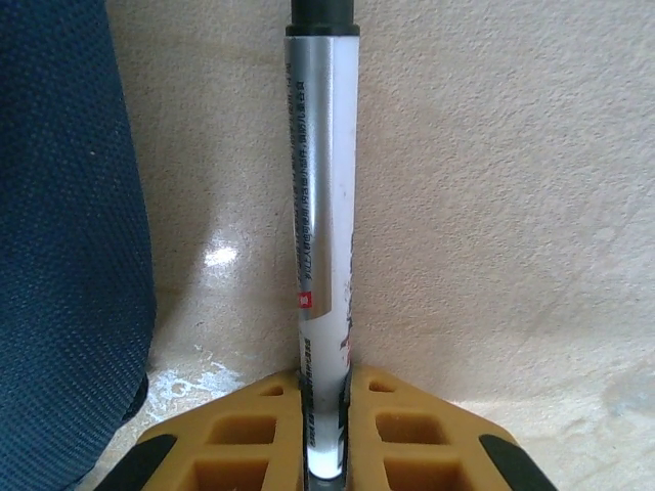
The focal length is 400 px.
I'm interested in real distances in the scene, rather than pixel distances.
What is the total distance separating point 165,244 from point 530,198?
0.069 meters

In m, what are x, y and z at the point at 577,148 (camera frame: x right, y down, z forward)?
(0.042, -0.016, 0.067)

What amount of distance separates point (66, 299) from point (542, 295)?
0.280 ft

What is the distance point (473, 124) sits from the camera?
0.217ft

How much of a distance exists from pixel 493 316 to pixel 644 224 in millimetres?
31

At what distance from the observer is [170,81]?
0.214 ft

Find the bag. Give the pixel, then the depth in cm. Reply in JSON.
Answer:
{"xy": [72, 256], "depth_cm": 6.0}

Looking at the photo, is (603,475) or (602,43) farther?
(603,475)

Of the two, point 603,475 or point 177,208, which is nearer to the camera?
point 177,208

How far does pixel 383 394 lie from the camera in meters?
0.077

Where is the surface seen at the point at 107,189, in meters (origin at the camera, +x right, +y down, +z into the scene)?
(-0.033, -0.008, 0.061)

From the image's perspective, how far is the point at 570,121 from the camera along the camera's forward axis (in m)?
0.065

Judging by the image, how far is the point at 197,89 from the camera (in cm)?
6.6

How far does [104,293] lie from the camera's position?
0.217 feet

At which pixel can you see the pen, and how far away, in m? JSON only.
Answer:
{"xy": [322, 184], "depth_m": 0.060}

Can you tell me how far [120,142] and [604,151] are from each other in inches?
3.09

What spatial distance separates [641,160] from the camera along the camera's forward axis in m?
0.067

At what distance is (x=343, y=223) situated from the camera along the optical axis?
0.064m

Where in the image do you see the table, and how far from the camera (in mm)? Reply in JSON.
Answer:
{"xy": [491, 204], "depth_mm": 72}
